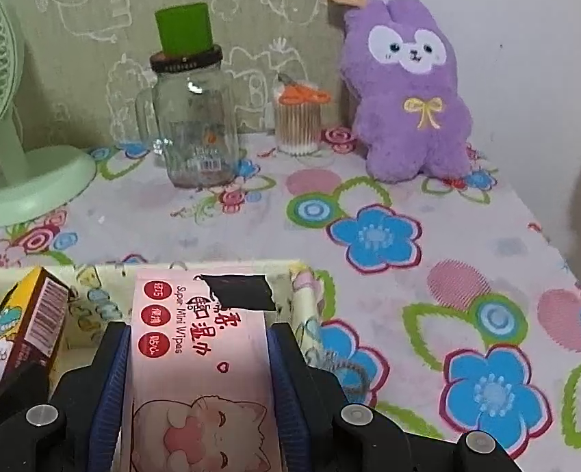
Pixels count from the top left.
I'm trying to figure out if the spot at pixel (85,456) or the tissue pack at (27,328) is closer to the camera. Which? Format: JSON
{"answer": "spot at pixel (85,456)"}
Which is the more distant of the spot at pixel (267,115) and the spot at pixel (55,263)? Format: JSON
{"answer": "spot at pixel (267,115)"}
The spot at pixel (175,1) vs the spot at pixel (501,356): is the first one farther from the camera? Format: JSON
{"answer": true}
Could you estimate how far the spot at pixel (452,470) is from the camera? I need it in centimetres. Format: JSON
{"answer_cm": 7}
